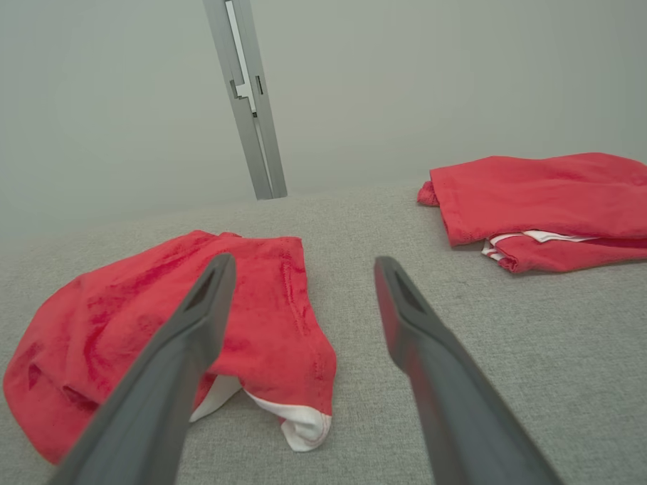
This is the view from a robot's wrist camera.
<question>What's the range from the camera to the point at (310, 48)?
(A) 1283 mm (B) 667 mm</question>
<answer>(B)</answer>
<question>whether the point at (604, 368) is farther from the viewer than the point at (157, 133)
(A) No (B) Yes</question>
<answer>(A)</answer>
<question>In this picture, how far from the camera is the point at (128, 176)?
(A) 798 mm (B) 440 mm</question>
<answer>(A)</answer>
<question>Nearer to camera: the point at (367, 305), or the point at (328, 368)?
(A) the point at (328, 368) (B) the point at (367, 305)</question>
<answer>(A)</answer>
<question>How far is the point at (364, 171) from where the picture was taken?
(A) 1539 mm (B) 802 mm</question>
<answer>(B)</answer>
